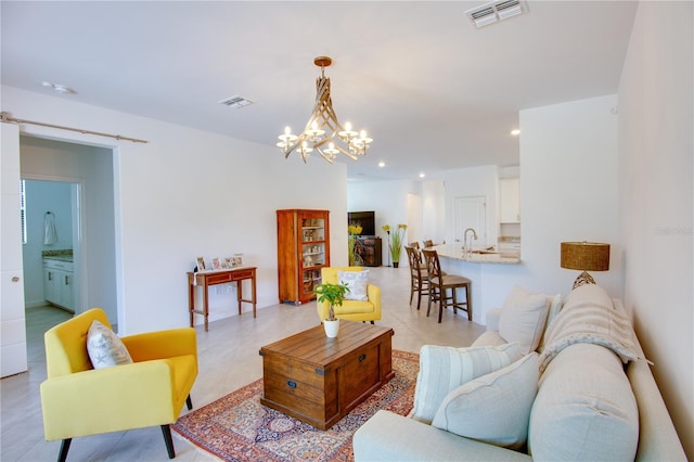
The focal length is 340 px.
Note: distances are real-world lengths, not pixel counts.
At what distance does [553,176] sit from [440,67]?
6.87 feet

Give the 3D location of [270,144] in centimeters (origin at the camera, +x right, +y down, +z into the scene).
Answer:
(-129, -146, 579)

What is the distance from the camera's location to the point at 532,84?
133 inches

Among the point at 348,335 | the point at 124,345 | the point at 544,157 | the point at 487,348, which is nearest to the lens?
the point at 487,348

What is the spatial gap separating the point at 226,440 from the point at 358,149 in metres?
2.59

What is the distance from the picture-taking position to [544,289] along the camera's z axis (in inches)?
164

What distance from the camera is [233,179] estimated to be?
5375 mm

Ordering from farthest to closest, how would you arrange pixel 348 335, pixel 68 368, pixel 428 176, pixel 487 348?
pixel 428 176, pixel 348 335, pixel 68 368, pixel 487 348

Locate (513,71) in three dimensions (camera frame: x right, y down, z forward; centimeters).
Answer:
(149, -143, 307)

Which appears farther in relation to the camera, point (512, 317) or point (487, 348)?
point (512, 317)

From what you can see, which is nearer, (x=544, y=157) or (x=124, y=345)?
(x=124, y=345)

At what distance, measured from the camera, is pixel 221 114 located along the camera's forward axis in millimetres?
4191

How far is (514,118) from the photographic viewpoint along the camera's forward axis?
4523mm

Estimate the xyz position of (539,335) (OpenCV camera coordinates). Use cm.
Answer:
(136, 74, 242)

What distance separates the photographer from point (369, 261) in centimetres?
1110

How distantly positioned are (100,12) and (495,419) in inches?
120

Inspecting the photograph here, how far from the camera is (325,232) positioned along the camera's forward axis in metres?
6.62

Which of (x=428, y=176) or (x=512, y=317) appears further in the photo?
(x=428, y=176)

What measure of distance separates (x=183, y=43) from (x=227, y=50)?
302 millimetres

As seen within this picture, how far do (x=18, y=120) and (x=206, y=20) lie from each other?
2.58 m

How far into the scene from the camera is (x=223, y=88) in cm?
337

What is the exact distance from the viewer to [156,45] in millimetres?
2543

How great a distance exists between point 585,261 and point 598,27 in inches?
71.5
